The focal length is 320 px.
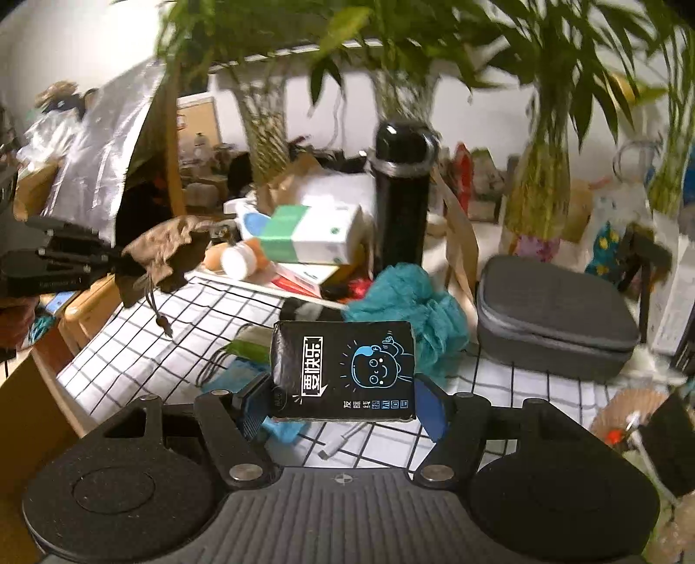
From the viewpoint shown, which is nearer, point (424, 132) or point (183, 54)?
point (424, 132)

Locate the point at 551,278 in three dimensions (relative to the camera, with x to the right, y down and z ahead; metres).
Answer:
(0.261, -0.030, 0.349)

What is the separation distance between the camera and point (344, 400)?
0.127m

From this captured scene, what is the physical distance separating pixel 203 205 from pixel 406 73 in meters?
0.778

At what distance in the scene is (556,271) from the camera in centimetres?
36.1

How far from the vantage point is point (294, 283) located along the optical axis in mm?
484

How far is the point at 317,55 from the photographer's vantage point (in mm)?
271

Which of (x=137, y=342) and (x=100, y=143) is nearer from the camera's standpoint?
(x=137, y=342)

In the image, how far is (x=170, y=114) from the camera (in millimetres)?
616

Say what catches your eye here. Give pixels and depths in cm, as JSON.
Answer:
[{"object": "black tissue pack", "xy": [342, 370], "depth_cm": 13.2}, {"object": "checked desk", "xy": [173, 342], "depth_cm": 41.1}]

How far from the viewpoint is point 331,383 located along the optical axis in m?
0.130

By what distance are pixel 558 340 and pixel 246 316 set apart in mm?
393

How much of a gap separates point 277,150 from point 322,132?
0.564 meters

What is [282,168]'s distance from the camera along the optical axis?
1.860 ft

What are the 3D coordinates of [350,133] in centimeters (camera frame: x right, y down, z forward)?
(2.6, -56.2, 98.9)

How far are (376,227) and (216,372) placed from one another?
26.2 centimetres

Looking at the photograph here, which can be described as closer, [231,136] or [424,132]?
[424,132]

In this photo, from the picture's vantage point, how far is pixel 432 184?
1.137 ft
